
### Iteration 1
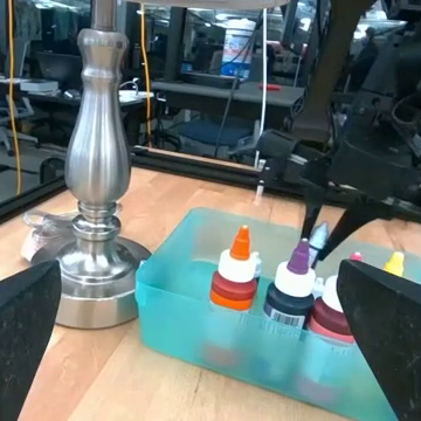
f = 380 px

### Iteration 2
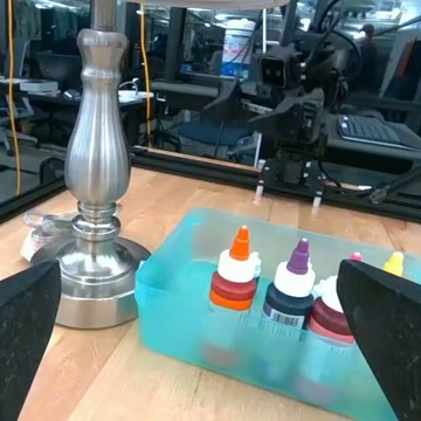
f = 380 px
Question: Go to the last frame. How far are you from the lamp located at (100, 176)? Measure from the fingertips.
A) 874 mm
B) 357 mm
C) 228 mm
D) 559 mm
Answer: C

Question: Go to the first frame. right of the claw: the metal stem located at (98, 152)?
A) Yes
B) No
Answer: B

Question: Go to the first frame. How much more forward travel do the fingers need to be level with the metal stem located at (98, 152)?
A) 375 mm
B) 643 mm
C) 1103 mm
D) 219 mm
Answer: D

